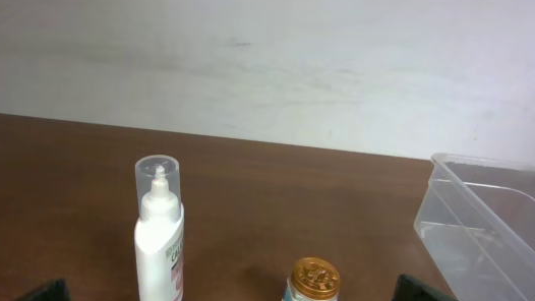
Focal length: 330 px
Which way sideways should the container at (x=488, y=221) move so that it sits halfway across the photo horizontally?
Answer: Left
In this gripper-camera shot, is the white bottle positioned within 10 cm of the fingertips, measured point to point? Write 1 for yes and 0 for no.
Answer: 0
